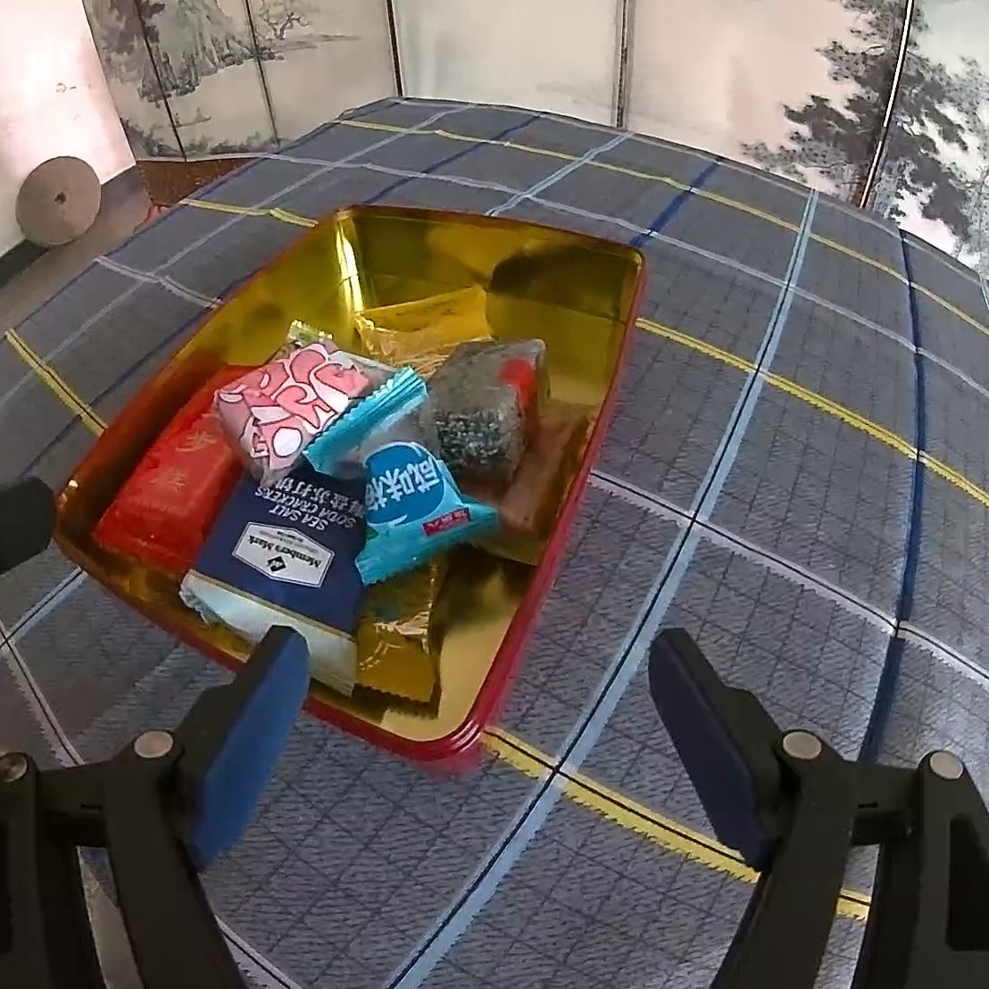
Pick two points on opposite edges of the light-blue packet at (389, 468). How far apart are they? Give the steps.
Actual size ≈ 5.2 cm
Edge pixels: (357, 404), (434, 555)
Size in pixels = sqrt((434 - 357)^2 + (555 - 404)^2) = 169 px
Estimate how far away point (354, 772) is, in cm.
15.5
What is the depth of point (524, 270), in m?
0.274
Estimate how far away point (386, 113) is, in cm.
55.3
